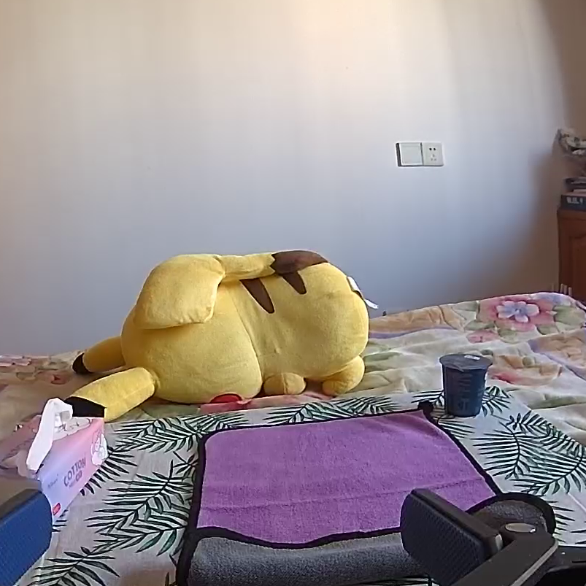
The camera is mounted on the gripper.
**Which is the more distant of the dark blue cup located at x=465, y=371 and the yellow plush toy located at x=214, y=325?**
The yellow plush toy

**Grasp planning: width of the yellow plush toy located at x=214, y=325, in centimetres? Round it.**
21 centimetres

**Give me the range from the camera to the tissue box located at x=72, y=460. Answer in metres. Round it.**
0.52 metres

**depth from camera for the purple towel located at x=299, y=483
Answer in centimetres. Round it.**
51 centimetres

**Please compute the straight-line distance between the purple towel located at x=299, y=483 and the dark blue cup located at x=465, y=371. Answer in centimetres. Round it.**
26 centimetres

